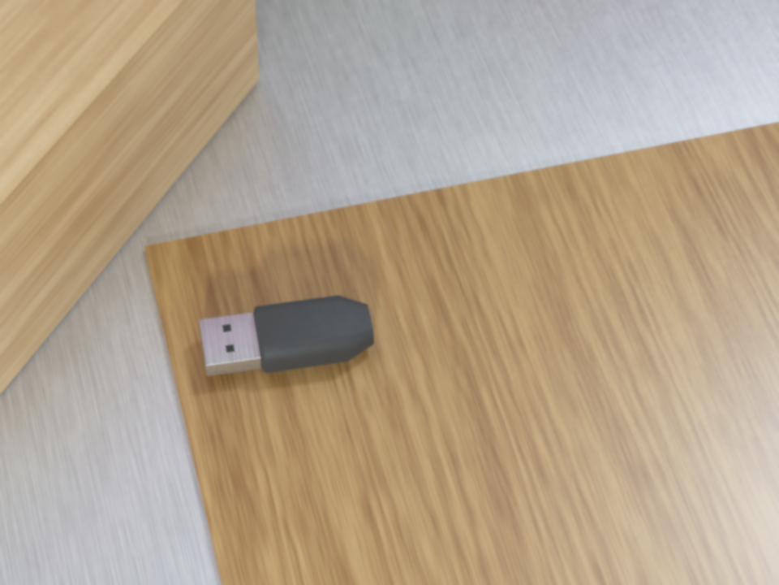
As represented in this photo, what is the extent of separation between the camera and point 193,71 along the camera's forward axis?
37.1 cm

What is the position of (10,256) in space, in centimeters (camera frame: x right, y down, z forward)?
(-7.6, -0.7, 33.1)

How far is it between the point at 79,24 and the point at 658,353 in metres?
0.14

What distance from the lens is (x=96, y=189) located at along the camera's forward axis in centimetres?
35.3

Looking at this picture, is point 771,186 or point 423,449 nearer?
point 423,449

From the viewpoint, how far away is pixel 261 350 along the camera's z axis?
13.79 inches

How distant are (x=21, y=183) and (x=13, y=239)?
0.51 inches

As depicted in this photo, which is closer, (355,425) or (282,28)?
(355,425)

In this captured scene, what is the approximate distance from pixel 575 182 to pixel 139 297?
0.10m

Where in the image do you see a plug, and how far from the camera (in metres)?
(287, 335), 0.352 metres

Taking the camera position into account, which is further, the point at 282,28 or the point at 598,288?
the point at 282,28

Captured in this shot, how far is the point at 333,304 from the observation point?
0.36 meters

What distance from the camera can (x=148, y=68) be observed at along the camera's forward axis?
351 mm

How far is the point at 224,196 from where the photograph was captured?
1.268 ft

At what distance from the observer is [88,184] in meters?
0.35

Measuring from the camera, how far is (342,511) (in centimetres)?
33.9

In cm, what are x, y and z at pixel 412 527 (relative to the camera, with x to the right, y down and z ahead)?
(0.5, 4.8, 33.7)

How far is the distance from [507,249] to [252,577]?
9.8 cm
